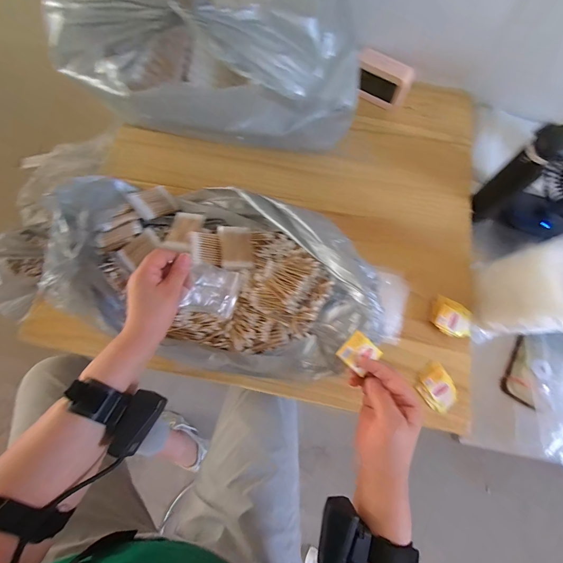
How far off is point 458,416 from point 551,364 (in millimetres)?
240

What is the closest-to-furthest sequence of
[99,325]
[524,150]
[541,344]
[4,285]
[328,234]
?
[328,234] → [99,325] → [524,150] → [541,344] → [4,285]

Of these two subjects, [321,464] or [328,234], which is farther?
[321,464]

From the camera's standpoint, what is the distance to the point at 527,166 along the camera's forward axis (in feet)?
1.71

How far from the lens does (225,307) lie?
0.41m

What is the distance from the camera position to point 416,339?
52.0 cm

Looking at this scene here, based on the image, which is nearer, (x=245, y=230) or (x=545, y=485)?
(x=245, y=230)

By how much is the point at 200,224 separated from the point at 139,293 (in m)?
0.21

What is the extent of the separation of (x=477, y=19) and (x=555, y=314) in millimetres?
591

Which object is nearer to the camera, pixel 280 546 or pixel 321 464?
pixel 280 546

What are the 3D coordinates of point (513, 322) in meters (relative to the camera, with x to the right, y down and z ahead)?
(0.356, 0.064, 0.455)

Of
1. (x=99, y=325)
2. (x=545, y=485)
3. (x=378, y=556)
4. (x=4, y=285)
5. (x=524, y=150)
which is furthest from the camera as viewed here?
(x=545, y=485)

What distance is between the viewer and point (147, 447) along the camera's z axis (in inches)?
29.28

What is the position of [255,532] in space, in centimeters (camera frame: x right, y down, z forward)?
(-3.6, 34.7, 40.9)

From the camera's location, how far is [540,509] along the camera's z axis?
0.91 metres

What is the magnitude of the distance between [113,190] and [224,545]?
59.0cm

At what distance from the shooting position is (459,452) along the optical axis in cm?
102.7

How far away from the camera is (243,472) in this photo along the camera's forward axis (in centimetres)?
45.9

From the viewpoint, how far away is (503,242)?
0.69m

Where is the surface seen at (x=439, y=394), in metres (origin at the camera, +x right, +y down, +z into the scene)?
(0.264, 0.189, 0.495)

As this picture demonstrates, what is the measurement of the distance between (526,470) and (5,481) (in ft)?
4.31

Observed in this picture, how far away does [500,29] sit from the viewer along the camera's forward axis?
60.6 centimetres

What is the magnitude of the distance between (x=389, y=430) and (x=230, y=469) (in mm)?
279
